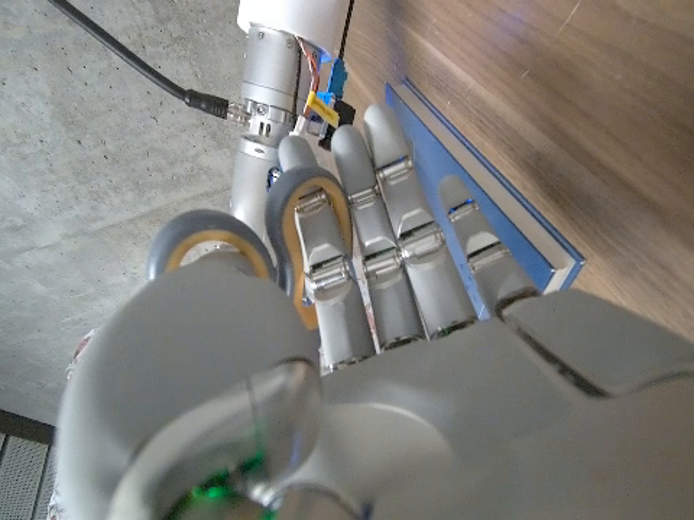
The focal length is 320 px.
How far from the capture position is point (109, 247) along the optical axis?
0.989m

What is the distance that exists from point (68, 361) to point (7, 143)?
879 mm

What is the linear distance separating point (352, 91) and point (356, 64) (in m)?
0.065

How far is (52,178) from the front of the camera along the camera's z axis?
0.811 metres

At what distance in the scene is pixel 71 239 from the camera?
0.936 metres

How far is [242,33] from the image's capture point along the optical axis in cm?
73.2

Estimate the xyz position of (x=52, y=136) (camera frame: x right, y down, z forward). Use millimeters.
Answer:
(-665, -256, 751)

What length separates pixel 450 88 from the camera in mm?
256

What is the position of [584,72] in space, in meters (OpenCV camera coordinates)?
(0.109, -0.078, 0.147)

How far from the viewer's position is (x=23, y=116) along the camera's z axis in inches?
27.90

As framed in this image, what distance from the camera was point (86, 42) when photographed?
66.0cm

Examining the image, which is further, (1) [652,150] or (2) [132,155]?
(2) [132,155]

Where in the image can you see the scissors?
[237, 253]

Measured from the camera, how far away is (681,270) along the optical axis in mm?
130

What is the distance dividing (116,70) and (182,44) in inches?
5.84

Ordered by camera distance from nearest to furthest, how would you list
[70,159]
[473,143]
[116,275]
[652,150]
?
[652,150] < [473,143] < [70,159] < [116,275]

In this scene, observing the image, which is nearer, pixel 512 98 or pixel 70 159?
pixel 512 98

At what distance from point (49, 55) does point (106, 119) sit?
13.0cm
